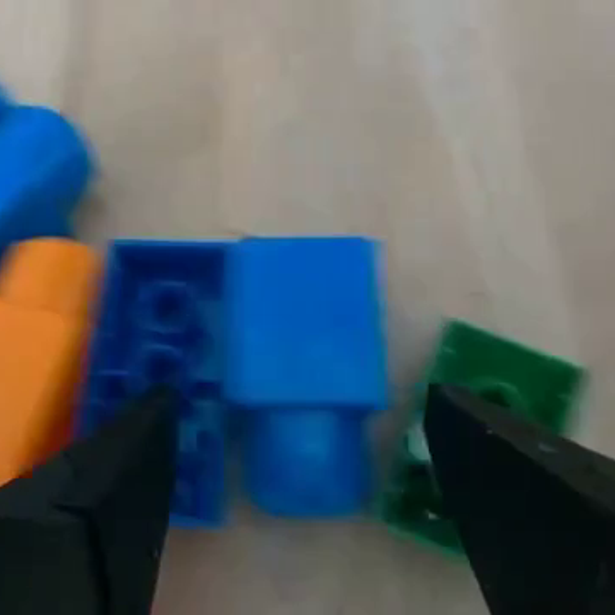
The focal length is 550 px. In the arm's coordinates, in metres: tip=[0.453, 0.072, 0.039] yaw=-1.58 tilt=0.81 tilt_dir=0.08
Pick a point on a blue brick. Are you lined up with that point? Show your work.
Blue brick: pixel (294, 366)
Where the gripper would land, going straight down: (307, 403)
Gap right in the image ≈ -0.002 m
Gap up in the image ≈ 0.007 m
Image right, in the arm's axes = (cos(yaw), sin(yaw)) = (cos(-1.58), sin(-1.58)) = (-0.009, -1.000)
Image up, in the arm's axes = (-sin(yaw), cos(yaw)) = (1.000, -0.009)
Move = gap right × image right + gap up × image up = -0.002 × (-0.009, -1.000) + 0.007 × (1.000, -0.009) = (0.007, 0.002) m
Target = tip + move = (0.453, 0.072) + (0.007, 0.002) = (0.460, 0.074) m
Distance to move = √(0.007² + 0.002²) = 0.007 m
Lined up (within 0.02 m)? 0.007 < 0.02, so yes
